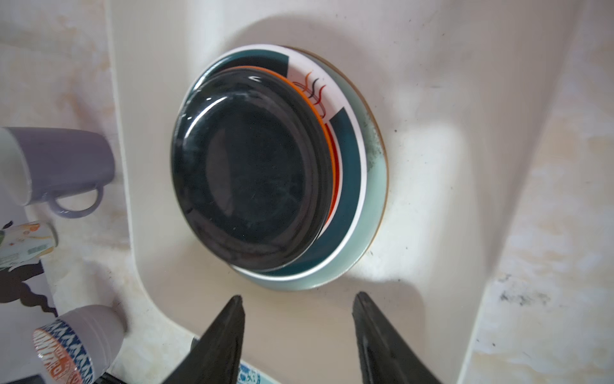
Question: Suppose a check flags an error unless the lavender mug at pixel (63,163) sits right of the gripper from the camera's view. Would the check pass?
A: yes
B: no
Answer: B

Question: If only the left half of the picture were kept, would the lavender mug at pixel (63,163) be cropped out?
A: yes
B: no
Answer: B

